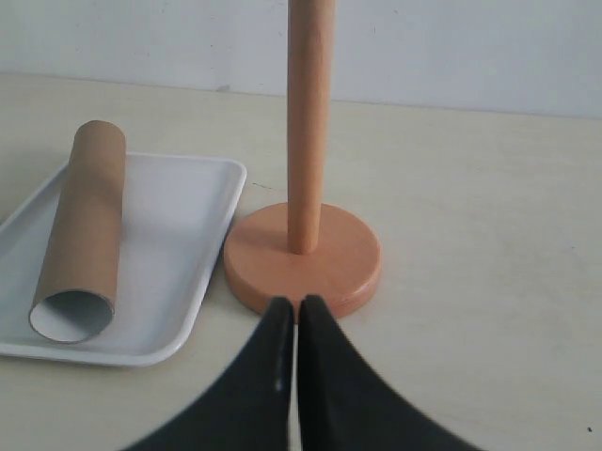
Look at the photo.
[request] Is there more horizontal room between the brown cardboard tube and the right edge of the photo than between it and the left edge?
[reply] Yes
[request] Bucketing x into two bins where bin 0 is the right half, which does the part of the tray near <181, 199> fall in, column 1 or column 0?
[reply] Column 1
